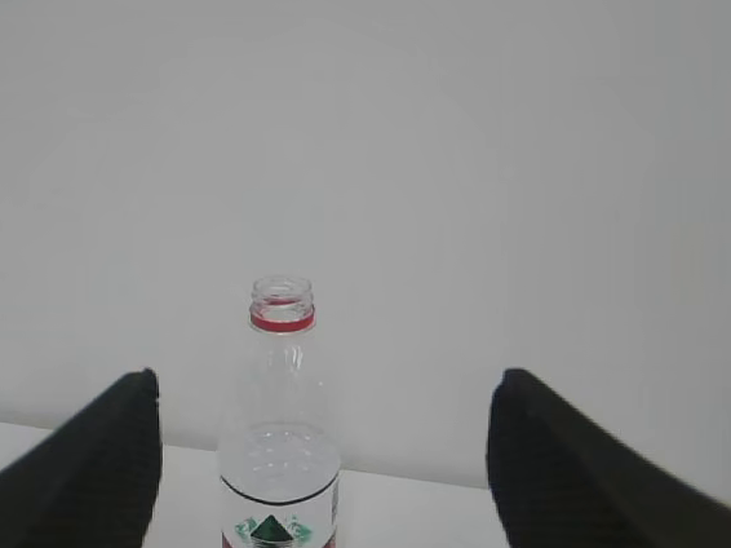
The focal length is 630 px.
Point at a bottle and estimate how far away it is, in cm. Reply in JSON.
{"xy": [279, 462], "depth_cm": 31.1}
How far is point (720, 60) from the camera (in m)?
0.384
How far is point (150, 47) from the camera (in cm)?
43.9
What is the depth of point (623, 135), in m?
0.407
